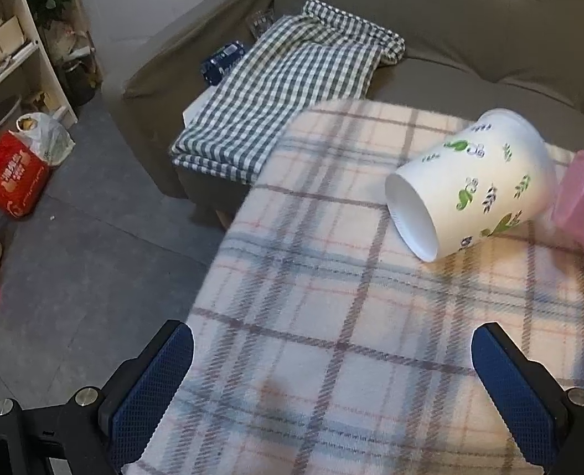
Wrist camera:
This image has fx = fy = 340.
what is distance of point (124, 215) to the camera 94 centimeters
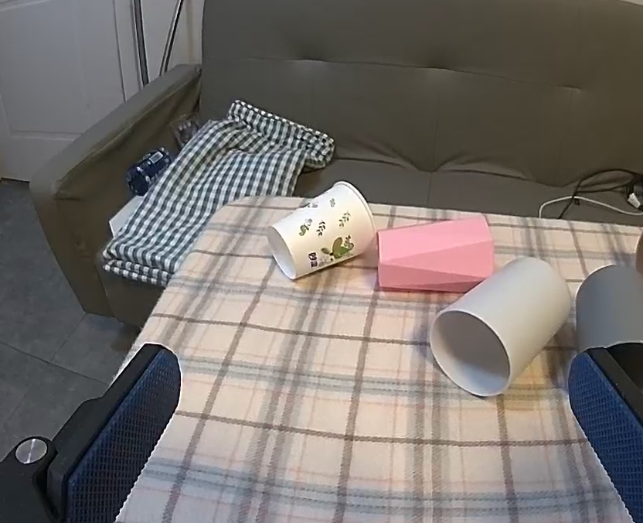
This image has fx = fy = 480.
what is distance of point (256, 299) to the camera 42 centimeters
